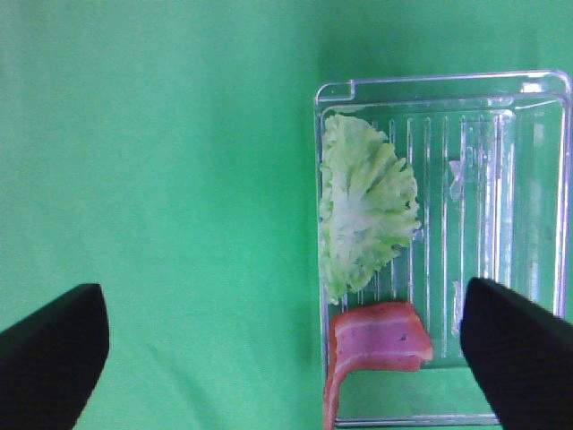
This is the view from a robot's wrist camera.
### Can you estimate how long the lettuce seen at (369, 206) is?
about 0.102 m

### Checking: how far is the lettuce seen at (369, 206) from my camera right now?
about 0.287 m

